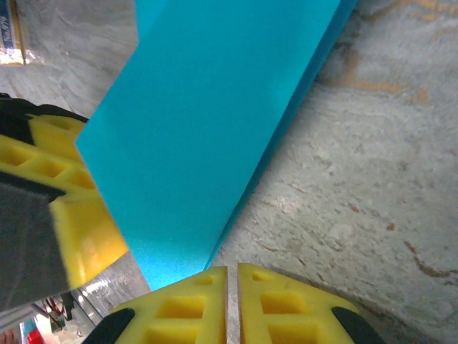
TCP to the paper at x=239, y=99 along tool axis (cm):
0.7
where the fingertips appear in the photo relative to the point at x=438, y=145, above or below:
below
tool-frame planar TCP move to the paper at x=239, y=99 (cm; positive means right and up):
0.1, 5.7
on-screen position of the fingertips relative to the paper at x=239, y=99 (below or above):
below
